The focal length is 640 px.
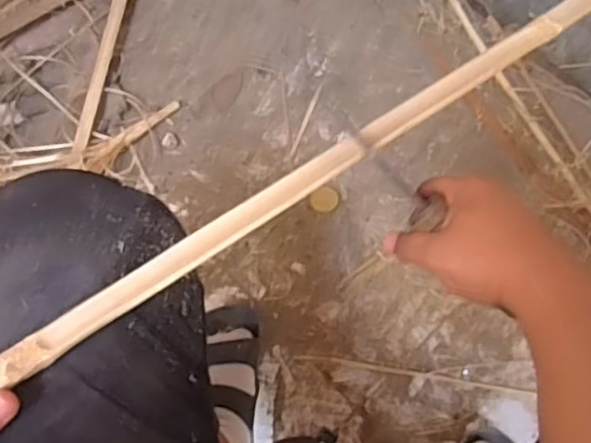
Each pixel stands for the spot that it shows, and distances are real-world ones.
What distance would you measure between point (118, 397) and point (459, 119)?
69.6 centimetres

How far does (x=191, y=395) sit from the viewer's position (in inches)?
17.66

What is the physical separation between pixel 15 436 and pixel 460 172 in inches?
27.50

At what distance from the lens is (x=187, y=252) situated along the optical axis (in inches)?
16.74

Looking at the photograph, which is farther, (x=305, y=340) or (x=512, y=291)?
(x=305, y=340)

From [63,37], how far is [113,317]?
0.70 meters

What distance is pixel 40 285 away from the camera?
1.345 ft

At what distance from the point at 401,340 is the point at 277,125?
14.06 inches

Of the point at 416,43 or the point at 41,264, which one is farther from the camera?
the point at 416,43

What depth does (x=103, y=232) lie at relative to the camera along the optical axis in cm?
43.4

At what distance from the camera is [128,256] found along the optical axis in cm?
44.0

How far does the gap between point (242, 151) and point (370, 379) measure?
36.6 centimetres

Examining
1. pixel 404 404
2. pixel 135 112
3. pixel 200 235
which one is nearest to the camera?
pixel 200 235

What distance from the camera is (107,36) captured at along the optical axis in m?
0.96

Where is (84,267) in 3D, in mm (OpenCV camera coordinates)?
(-136, 30, 421)

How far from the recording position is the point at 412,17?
3.354 feet

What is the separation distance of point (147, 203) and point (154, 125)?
0.49 m

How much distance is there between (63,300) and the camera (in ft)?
1.35

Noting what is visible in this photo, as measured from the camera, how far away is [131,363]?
1.372ft

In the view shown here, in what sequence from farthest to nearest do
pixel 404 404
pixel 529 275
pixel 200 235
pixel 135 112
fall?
pixel 135 112, pixel 404 404, pixel 200 235, pixel 529 275

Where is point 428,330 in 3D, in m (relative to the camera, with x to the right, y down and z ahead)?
(0.173, 0.143, 0.827)

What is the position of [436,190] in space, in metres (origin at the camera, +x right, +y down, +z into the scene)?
(0.100, -0.022, 0.453)

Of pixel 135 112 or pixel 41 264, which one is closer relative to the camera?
pixel 41 264
